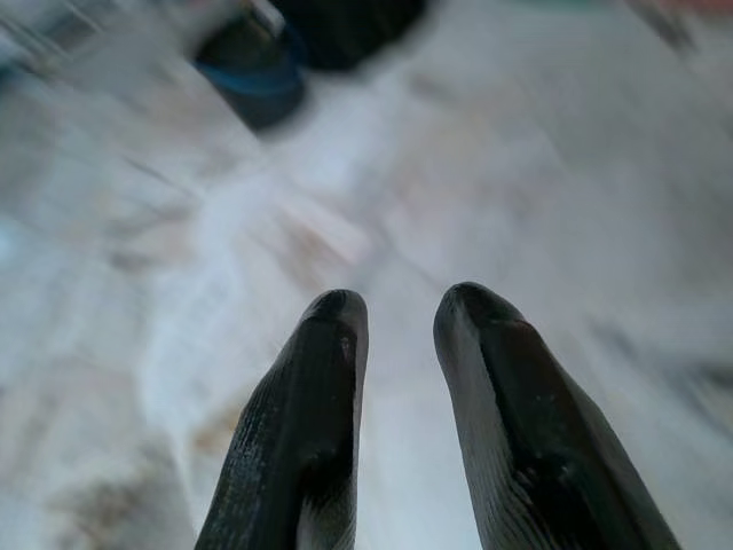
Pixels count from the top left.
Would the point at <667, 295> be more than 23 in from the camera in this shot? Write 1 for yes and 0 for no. 1
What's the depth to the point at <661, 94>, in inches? 38.6
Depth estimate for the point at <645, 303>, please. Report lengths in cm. 81.6
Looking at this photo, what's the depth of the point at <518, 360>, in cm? 6.7
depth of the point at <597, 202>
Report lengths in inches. 35.4
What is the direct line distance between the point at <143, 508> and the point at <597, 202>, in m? 1.036
